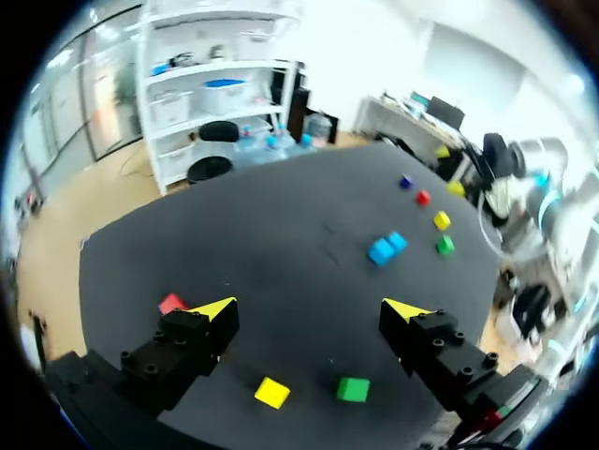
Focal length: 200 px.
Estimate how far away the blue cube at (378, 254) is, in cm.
36.0
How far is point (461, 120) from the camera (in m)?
1.73
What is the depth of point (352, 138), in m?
2.53
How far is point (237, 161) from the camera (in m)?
1.31
